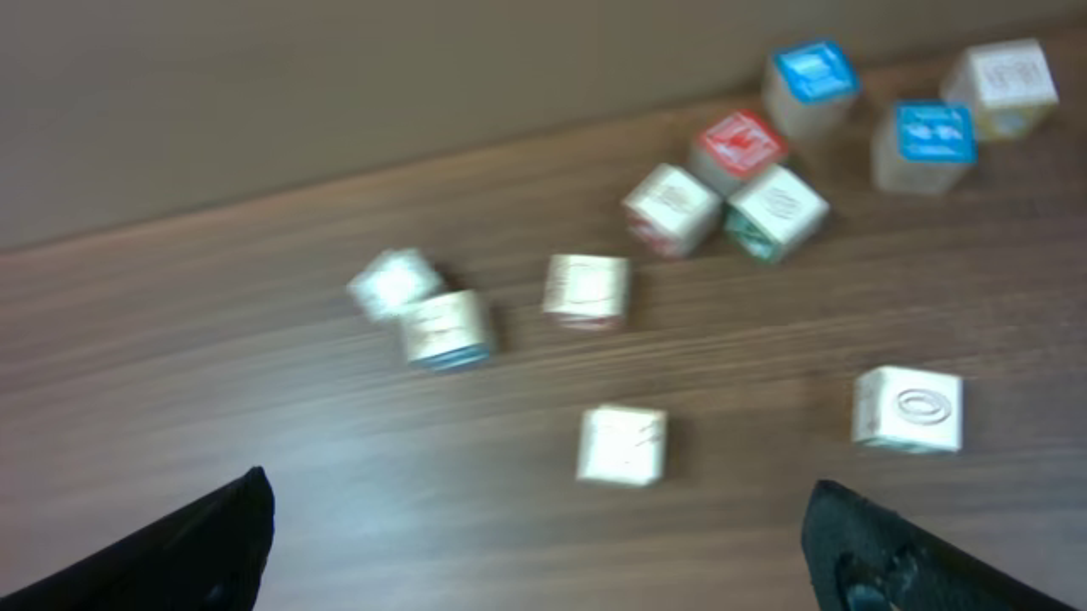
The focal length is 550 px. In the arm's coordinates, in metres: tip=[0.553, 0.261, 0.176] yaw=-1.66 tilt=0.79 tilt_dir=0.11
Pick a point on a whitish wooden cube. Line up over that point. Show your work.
Whitish wooden cube: pixel (907, 401)
Going straight down, the gripper lands at: (612, 501)
Gap right in the image ≈ 0.125 m
Gap up in the image ≈ 0.040 m
Image right, in the arm's axes = (cos(yaw), sin(yaw)) = (cos(-1.66), sin(-1.66)) = (-0.089, -0.996)
Image up, in the arm's axes = (-sin(yaw), cos(yaw)) = (0.996, -0.089)
Move = gap right × image right + gap up × image up = 0.125 × (-0.089, -0.996) + 0.040 × (0.996, -0.089) = (0.029, -0.128) m
New position = tip + move = (0.553, 0.261) + (0.029, -0.128) = (0.582, 0.133) m
Distance to move = √(0.029² + (-0.128)²) = 0.131 m
Lined up before moving (within 0.02 m)? 0.131 ≥ 0.02, so no
